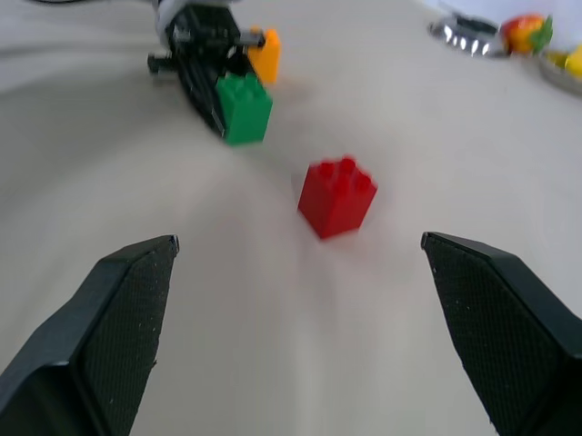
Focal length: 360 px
Tell me the depth offset from point column 170, row 239 to point column 170, row 26.
(A) 63 centimetres
(B) 18 centimetres
(C) 33 centimetres
(D) 118 centimetres
(B)
How far does the camera sit from point column 366, row 249?
(A) 41 centimetres
(B) 23 centimetres
(C) 72 centimetres
(D) 13 centimetres
(B)
Point column 216, row 98 is how far from the camera?
(A) 27 centimetres
(B) 50 centimetres
(A)
Depth to point column 448, row 50, please.
(A) 27 centimetres
(B) 55 centimetres
(B)
How far is point column 171, row 255 from me, looking through this camera?
(A) 20 centimetres
(B) 84 centimetres
(C) 41 centimetres
(D) 10 centimetres
(D)
How far away from the viewer does point column 552, row 31 sit?
(A) 33 centimetres
(B) 58 centimetres
(C) 19 centimetres
(B)
Compute the norm of the vector from point column 366, row 249 to point column 448, row 50.
(A) 70 centimetres
(B) 47 centimetres
(C) 105 centimetres
(D) 156 centimetres
(B)
